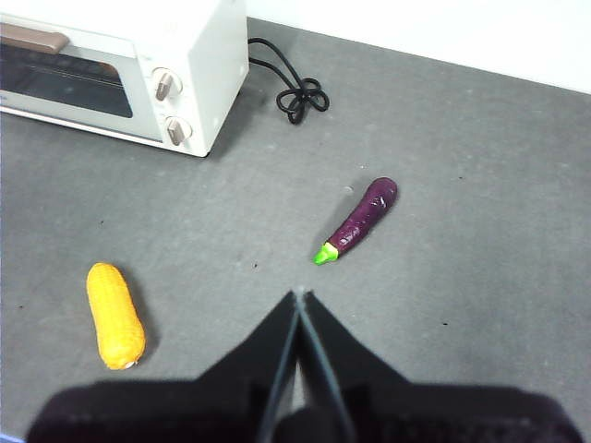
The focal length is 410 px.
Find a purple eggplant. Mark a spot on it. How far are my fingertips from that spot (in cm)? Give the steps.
Where the fingertips would meet: pixel (302, 300), depth ≈ 13.4 cm
Purple eggplant: pixel (359, 220), depth ≈ 54.7 cm
Ahead = object depth - fingertip depth = 54.7 - 13.4 = 41.3 cm
Right of the fingertips ≈ 7.4 cm
Down from the fingertips ≈ -2.6 cm
Total distance = √(ahead² + right² + down²) = √(41.3² + 7.4² + (-2.6)²) = 42.0 cm
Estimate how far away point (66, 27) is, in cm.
46.4
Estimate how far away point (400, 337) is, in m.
0.50
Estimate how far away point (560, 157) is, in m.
0.68
